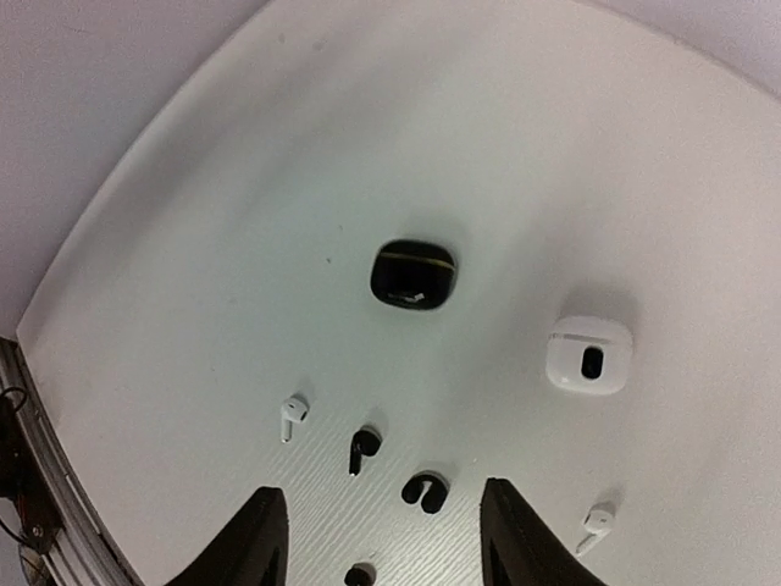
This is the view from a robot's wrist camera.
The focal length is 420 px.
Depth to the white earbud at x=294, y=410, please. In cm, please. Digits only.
27.3

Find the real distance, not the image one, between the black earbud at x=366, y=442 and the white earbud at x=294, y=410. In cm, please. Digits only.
5.4

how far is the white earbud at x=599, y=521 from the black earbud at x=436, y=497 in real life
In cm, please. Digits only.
10.4

